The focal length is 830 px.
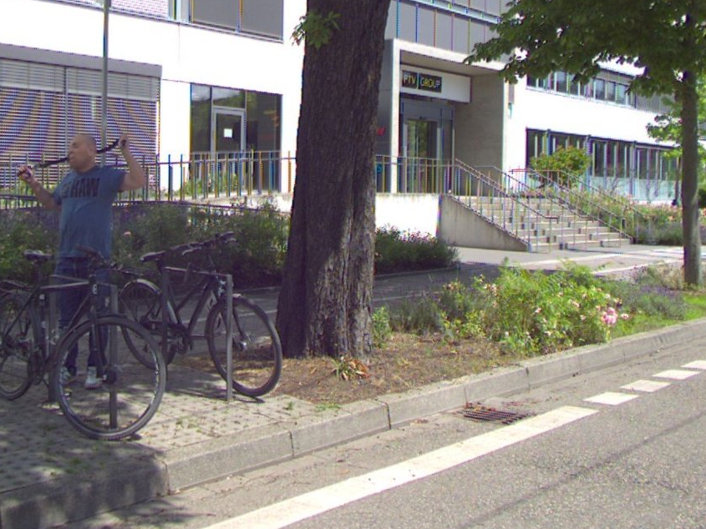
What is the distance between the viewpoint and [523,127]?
34886 millimetres

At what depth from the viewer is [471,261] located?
1765 centimetres

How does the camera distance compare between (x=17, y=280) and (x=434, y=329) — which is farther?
(x=434, y=329)

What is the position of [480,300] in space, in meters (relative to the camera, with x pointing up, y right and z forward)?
(-0.36, 1.32, 9.53)

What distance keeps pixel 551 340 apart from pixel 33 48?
13326mm

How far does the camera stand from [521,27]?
14.0 meters

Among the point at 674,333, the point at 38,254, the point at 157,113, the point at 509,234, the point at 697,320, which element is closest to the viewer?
the point at 38,254

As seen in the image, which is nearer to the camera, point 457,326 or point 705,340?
point 457,326

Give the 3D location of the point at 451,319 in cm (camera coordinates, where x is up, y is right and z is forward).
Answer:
(-54, 99, 927)

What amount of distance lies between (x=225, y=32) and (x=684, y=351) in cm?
1561

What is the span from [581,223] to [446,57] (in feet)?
19.7

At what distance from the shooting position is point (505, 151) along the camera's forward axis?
29.9m

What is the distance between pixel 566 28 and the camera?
48.8ft

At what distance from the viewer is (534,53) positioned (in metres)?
13.4

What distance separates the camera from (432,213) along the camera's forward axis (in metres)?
22.4

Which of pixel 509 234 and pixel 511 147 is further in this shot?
pixel 511 147

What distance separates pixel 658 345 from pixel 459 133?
804 inches

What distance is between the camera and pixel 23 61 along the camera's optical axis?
1698 cm

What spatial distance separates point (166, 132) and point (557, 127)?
21114 millimetres

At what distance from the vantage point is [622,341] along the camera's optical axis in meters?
9.24

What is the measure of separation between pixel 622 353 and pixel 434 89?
19.2 m

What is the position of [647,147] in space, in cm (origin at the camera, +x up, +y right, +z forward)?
(637, 1579, 4972)

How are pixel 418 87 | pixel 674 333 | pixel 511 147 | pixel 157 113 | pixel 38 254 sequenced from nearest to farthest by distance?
pixel 38 254, pixel 674 333, pixel 157 113, pixel 418 87, pixel 511 147
